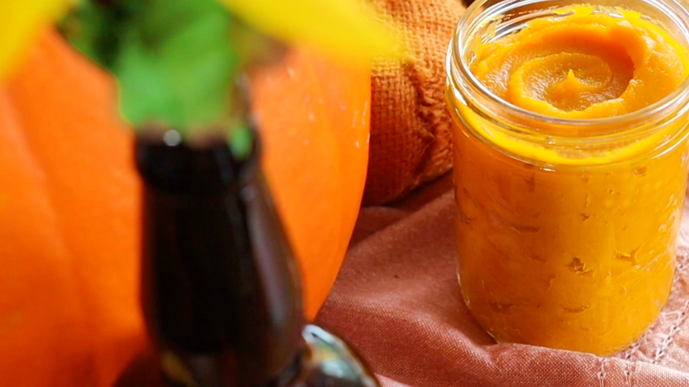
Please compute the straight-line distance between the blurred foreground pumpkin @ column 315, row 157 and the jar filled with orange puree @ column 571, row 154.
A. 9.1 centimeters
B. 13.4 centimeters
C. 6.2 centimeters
A
